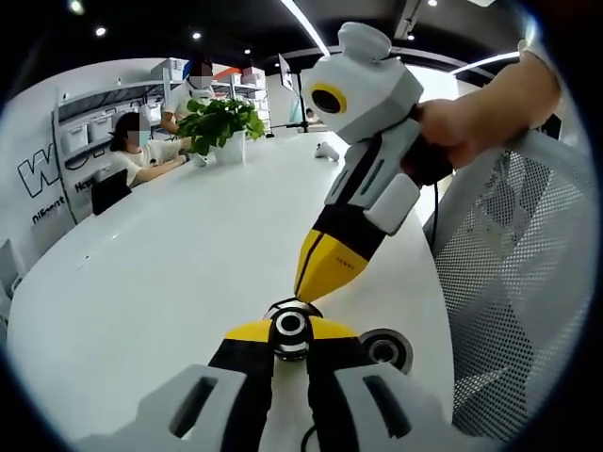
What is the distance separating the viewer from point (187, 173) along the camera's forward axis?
0.733 m

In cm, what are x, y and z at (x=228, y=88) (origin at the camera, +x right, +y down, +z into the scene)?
(-133.4, -269.6, 297.9)

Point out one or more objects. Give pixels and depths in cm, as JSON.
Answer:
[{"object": "small metal wheel", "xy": [288, 323], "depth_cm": 12.7}]

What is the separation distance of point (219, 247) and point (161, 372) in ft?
0.570

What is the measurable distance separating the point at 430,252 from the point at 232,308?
21.9cm

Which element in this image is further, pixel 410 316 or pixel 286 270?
pixel 286 270

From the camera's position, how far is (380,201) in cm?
9.9

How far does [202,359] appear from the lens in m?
0.116

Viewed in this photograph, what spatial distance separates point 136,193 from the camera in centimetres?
64.2

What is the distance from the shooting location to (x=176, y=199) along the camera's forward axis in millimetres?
455

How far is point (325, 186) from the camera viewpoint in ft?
1.303

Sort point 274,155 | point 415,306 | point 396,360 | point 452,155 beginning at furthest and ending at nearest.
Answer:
point 274,155
point 415,306
point 452,155
point 396,360

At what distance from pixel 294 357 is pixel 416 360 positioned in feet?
0.292

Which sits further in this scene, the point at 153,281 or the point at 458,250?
the point at 153,281

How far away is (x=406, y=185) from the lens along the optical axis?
0.095 m

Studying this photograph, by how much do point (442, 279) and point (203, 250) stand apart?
29.8 centimetres

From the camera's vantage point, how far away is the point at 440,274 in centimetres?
18.3

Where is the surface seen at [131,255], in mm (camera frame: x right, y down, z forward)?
(-277, 45, 244)
